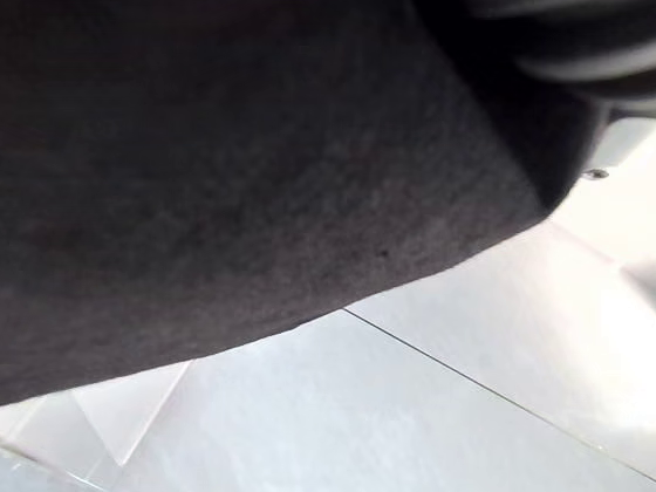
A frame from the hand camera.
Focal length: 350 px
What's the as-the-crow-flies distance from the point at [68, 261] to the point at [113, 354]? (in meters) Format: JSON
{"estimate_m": 0.027}
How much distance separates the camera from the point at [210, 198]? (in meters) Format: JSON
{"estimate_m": 0.070}
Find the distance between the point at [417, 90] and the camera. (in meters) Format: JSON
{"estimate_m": 0.065}
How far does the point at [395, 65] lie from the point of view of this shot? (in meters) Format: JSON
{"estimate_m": 0.063}
